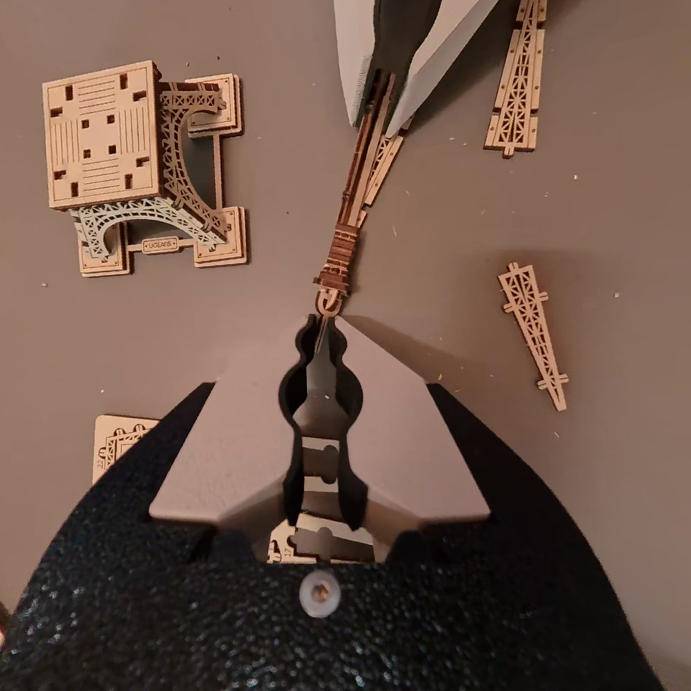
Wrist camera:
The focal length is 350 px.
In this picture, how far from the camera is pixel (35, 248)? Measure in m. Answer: Maybe 0.166 m.
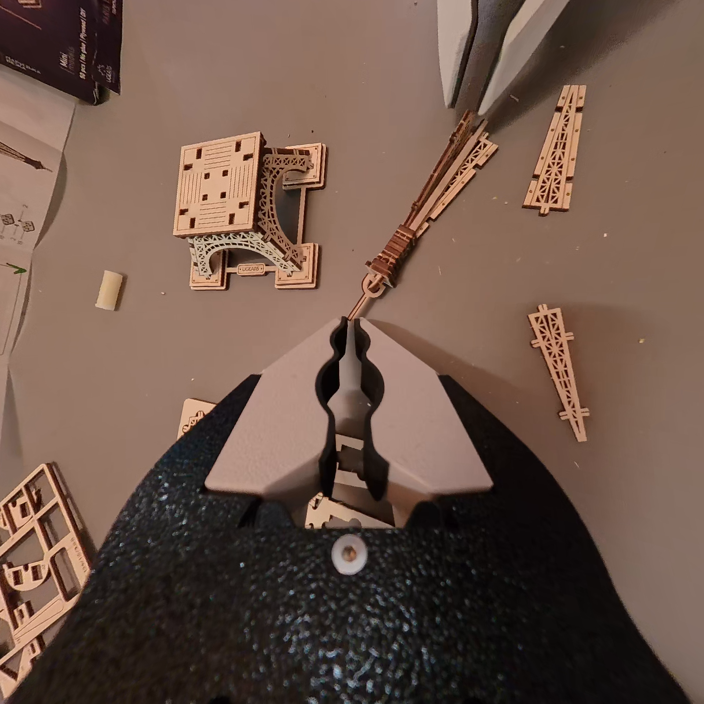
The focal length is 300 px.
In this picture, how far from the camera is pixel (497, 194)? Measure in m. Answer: Maybe 0.146 m.
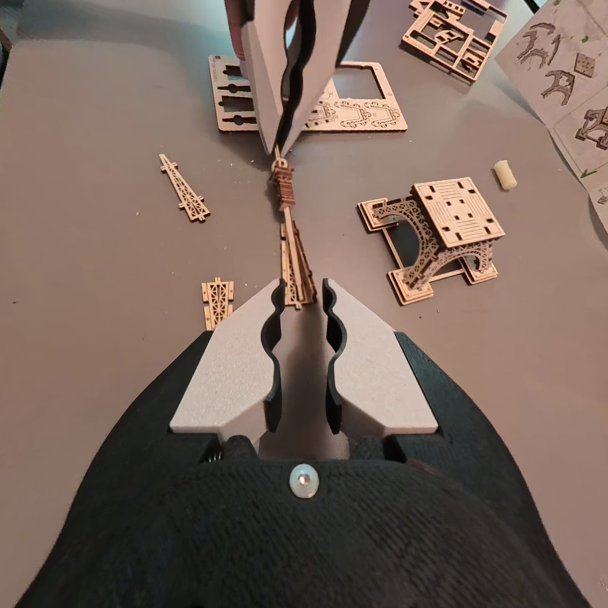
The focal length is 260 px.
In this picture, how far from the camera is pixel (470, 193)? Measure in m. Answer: Maybe 0.168 m.
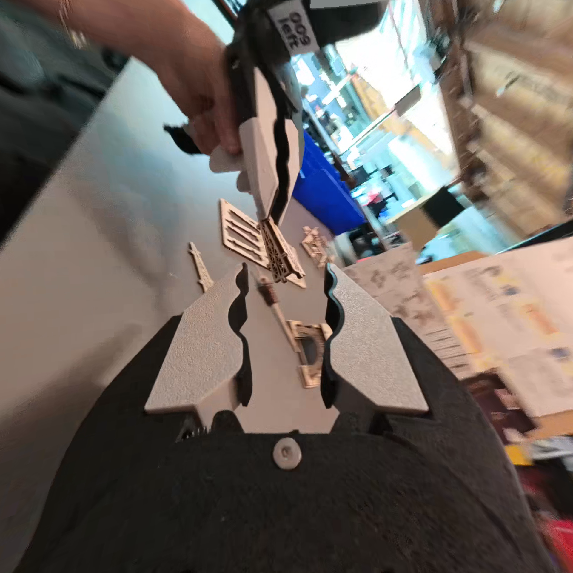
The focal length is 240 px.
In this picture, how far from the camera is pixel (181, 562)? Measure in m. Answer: Maybe 0.037 m.
